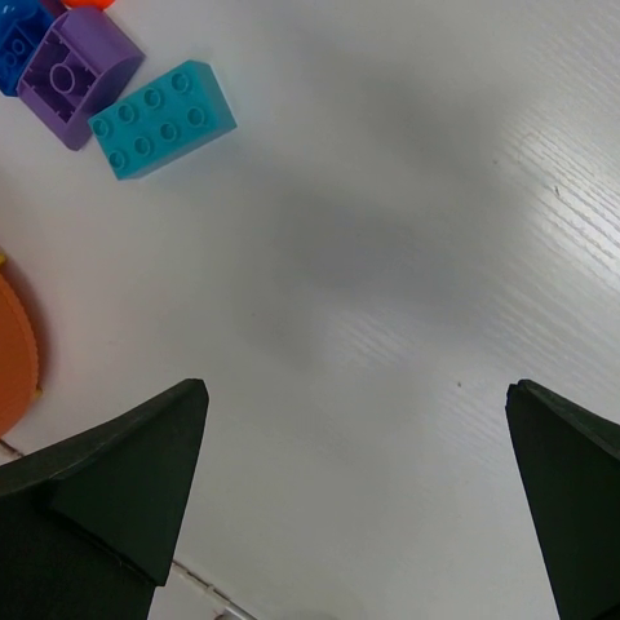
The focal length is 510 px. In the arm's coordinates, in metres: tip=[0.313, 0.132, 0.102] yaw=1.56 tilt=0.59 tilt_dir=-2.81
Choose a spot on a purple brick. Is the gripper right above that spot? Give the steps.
Purple brick: at (79, 58)
Spot straight below the gripper: (406, 289)
Offset right in the image ≈ -0.154 m
Offset up in the image ≈ 0.109 m
Image right, in the arm's axes = (cos(yaw), sin(yaw)) = (cos(1.56), sin(1.56)) = (0.011, 1.000)
Image up, in the arm's axes = (-sin(yaw), cos(yaw)) = (-1.000, 0.011)
Move = offset right × image right + offset up × image up = -0.154 × (0.011, 1.000) + 0.109 × (-1.000, 0.011) = (-0.111, -0.153) m
Target = tip + move = (0.313, 0.132) + (-0.111, -0.153) = (0.202, -0.021) m
Distance to move = √((-0.111)² + (-0.153)²) = 0.189 m
Lined up (within 0.02 m)? 0.189 ≥ 0.02, so no
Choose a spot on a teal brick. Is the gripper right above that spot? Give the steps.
Teal brick: at (162, 119)
Spot straight below the gripper: (406, 289)
Offset right in the image ≈ -0.114 m
Offset up in the image ≈ 0.082 m
Image right, in the arm's axes = (cos(yaw), sin(yaw)) = (cos(1.56), sin(1.56)) = (0.011, 1.000)
Image up, in the arm's axes = (-sin(yaw), cos(yaw)) = (-1.000, 0.011)
Move = offset right × image right + offset up × image up = -0.114 × (0.011, 1.000) + 0.082 × (-1.000, 0.011) = (-0.083, -0.113) m
Target = tip + move = (0.313, 0.132) + (-0.083, -0.113) = (0.230, 0.019) m
Distance to move = √((-0.083)² + (-0.113)²) = 0.140 m
Lined up (within 0.02 m)? 0.140 ≥ 0.02, so no
